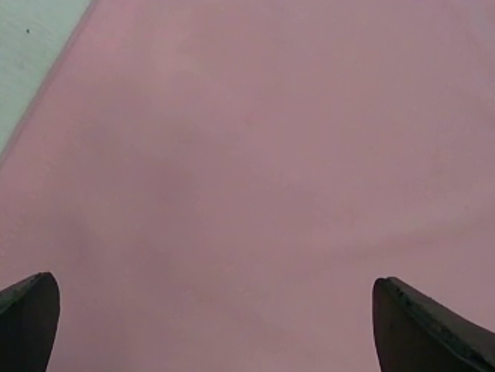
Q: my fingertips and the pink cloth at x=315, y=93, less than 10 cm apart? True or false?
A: false
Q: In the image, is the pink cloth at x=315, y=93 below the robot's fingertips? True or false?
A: false
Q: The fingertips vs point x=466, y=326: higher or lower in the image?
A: higher
